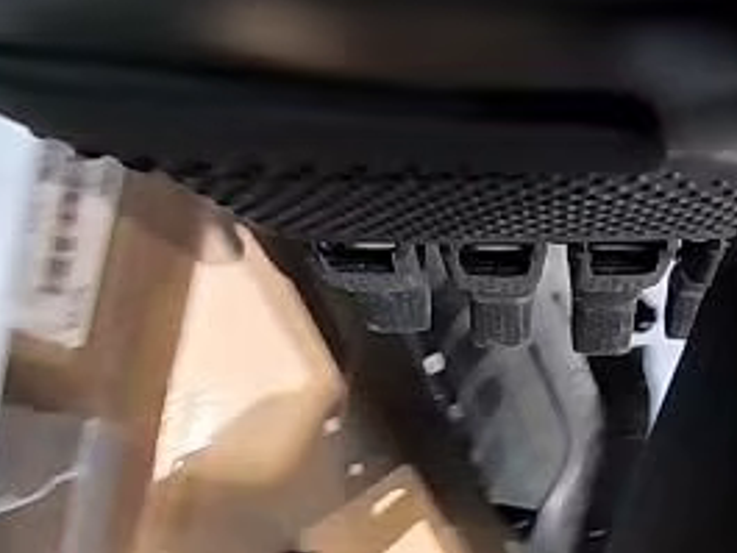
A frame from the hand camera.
Looking at the surface at (307,118) and the surface at (235,412), the one further back is the surface at (235,412).
Relative to the camera, the surface at (479,143) sits at a depth of 0.067 m.
Of the surface at (332,423) and the surface at (660,548), the one sitting further away is the surface at (332,423).
From the lens, the surface at (382,415) is about 0.329 m away.
